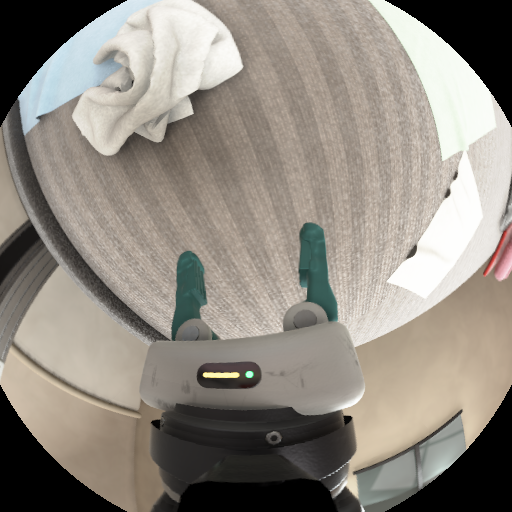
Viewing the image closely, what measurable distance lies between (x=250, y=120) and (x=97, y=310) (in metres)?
1.56

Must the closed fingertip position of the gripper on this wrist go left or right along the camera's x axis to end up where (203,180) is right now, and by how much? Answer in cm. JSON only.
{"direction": "left", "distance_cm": 4.8}

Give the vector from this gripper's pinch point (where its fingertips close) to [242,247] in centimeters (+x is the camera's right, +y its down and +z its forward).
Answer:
(-1.1, -0.5, 9.2)

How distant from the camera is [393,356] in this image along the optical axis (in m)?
0.85

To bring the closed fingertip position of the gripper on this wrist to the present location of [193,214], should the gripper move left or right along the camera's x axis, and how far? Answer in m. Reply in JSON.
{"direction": "left", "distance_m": 0.065}

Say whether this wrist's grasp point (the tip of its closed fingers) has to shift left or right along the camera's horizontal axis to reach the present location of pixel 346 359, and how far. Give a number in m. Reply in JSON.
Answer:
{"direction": "right", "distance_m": 0.029}

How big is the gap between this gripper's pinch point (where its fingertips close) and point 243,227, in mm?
80

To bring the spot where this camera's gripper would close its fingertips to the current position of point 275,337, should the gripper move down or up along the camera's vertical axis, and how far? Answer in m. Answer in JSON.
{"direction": "down", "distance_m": 0.029}

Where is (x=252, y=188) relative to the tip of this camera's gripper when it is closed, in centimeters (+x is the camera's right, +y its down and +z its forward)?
(0.2, -6.4, 4.7)

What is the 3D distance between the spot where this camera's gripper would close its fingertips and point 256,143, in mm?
104

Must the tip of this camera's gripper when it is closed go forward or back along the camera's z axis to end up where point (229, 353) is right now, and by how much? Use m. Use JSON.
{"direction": "back", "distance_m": 0.078}

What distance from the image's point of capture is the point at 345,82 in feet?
0.31

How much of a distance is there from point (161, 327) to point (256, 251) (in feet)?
1.00

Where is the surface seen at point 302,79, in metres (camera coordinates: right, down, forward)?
(0.044, -0.167, 0.097)

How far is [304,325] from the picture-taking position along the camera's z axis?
2.36 inches

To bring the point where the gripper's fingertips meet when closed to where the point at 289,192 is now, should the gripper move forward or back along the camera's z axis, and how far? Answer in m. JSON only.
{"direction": "forward", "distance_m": 0.051}

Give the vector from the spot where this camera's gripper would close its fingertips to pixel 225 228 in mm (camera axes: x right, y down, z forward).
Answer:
(-30, -26, 74)

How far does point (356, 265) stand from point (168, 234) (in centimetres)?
28.0

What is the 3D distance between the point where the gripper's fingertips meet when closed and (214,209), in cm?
8.4

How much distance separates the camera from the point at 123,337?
105.4 cm
